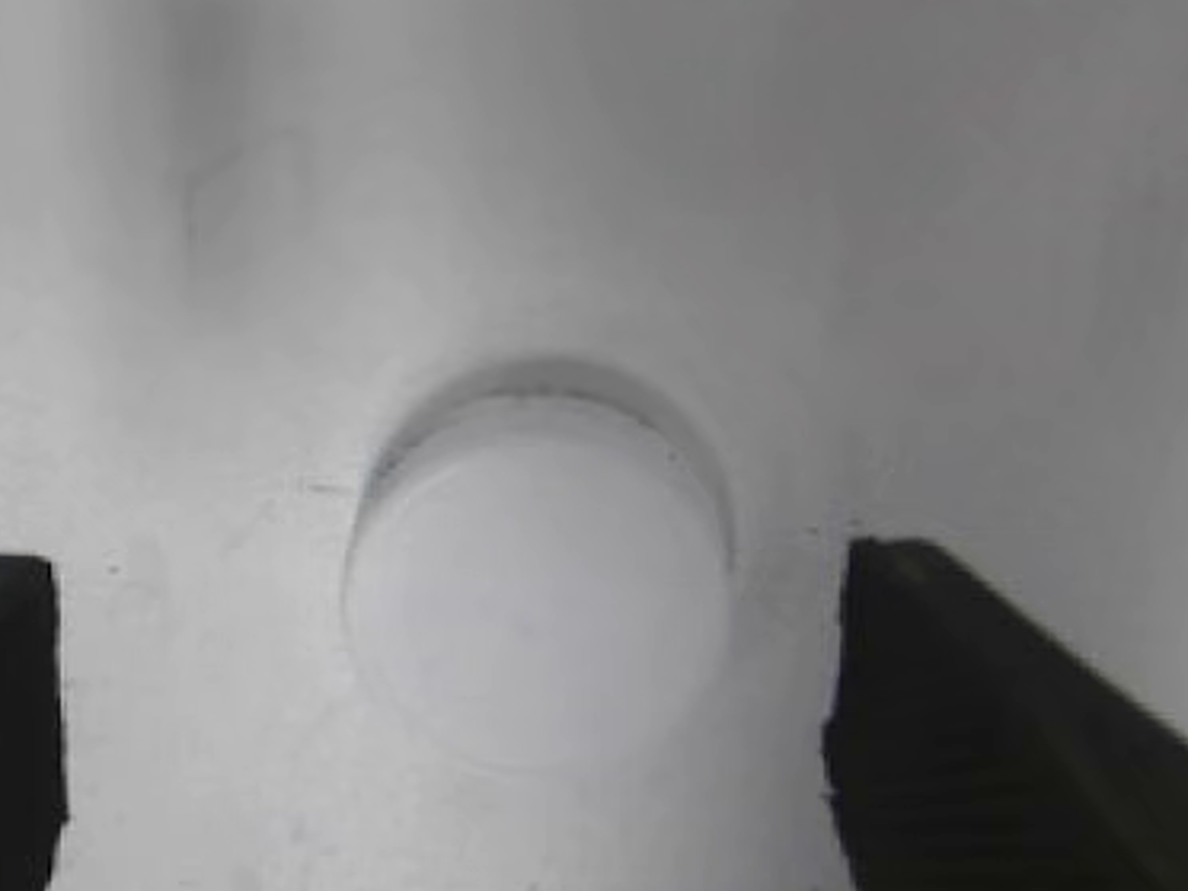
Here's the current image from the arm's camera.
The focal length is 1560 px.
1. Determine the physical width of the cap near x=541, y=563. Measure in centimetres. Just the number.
4.0
